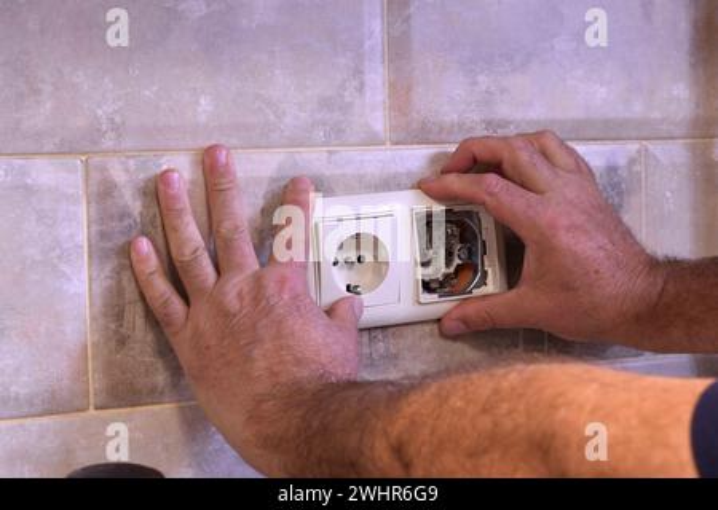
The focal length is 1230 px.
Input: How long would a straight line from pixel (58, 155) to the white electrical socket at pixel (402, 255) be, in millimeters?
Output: It comes to 269 millimeters.
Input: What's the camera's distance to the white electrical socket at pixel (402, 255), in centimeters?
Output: It's about 96 centimeters away.
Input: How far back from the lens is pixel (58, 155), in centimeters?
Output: It's about 88 centimeters away.
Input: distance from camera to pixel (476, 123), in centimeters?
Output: I'd estimate 98 centimeters.
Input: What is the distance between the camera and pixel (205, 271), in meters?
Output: About 0.90 meters from the camera.
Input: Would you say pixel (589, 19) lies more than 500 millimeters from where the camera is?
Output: yes
